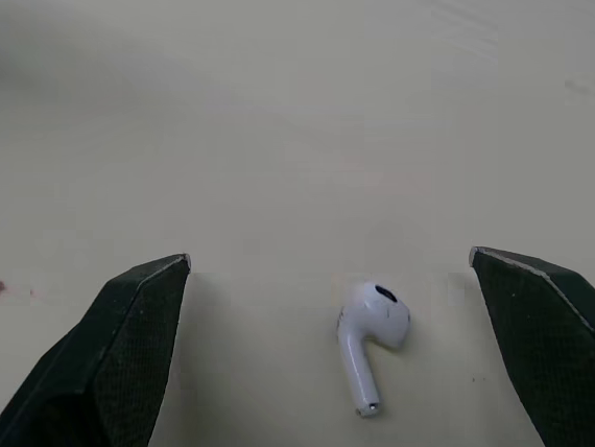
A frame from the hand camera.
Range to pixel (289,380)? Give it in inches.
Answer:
It's roughly 4 in from the lens.
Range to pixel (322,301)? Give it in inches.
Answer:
It's roughly 4 in from the lens.
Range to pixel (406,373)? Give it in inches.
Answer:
It's roughly 4 in from the lens.
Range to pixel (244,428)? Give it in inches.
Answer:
It's roughly 4 in from the lens.
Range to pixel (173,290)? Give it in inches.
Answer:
It's roughly 4 in from the lens.
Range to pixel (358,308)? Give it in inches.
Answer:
It's roughly 4 in from the lens.
